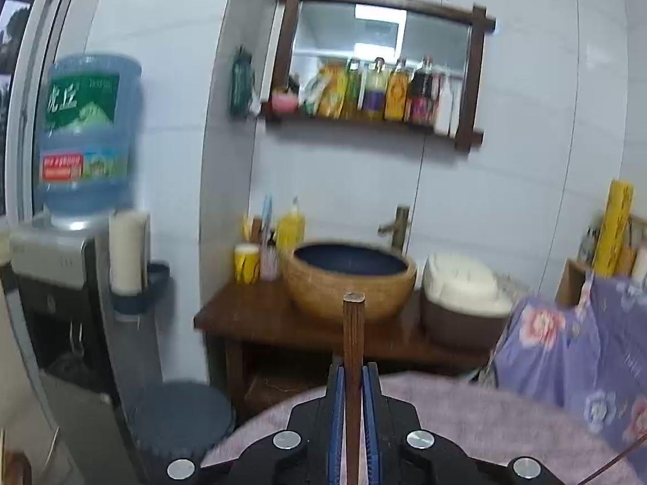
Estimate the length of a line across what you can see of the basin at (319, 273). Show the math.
Actual size ≈ 34.7 cm
Opposite edges: (283, 278), (413, 285)
Apparent size = √((413 - 283)² + (285 - 278)²) = 130 px
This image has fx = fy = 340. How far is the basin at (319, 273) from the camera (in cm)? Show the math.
Depth = focal length × actual size / apparent size = 340 × 34.7 / 130 = 90.8 cm
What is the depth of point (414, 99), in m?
0.947
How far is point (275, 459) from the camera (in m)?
0.068
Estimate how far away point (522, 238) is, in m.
1.210
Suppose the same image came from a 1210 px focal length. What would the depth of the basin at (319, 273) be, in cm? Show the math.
Depth = focal length × actual size / apparent size = 1210 × 34.7 / 130 = 323.0 cm
